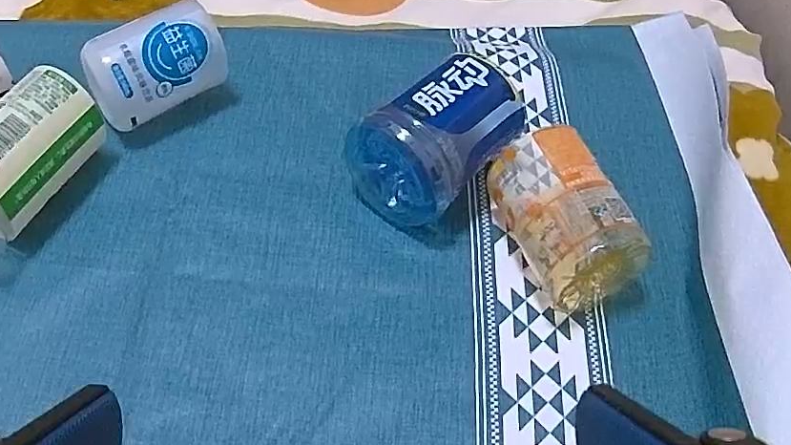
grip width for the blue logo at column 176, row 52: 1.5 inches.
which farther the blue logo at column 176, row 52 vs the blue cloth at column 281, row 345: The blue logo.
